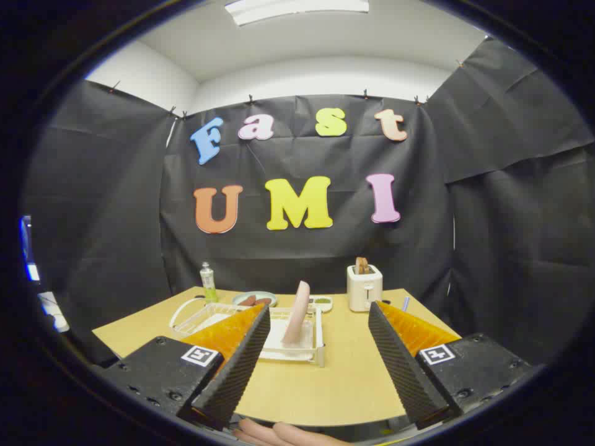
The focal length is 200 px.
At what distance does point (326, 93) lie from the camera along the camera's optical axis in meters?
1.11

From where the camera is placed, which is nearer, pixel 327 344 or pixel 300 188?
pixel 327 344

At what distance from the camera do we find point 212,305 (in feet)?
2.09

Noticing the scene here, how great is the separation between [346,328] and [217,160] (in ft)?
3.98

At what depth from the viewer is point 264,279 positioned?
3.462ft

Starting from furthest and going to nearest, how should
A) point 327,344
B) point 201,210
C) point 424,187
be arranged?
point 201,210 > point 424,187 > point 327,344

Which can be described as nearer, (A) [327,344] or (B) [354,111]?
(A) [327,344]

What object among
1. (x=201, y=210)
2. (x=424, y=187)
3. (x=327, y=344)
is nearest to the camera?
(x=327, y=344)

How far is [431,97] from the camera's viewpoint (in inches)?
34.52

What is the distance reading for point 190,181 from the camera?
113.6cm

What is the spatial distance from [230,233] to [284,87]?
126.3 centimetres

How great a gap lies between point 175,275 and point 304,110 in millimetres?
1477

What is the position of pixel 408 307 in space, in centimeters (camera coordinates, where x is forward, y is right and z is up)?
(60.9, 41.5, -37.2)

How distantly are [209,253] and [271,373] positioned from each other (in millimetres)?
914

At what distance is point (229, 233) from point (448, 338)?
1.13 metres

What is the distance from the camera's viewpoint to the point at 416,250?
97.5cm

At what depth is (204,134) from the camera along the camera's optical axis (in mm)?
1132

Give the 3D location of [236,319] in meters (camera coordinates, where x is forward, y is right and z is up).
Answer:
(0.114, -0.043, -0.073)

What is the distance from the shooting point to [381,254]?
1.00 metres

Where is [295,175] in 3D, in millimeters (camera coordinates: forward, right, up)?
(1087, -16, 302)

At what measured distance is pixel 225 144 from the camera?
1.13m

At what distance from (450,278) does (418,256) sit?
290 mm
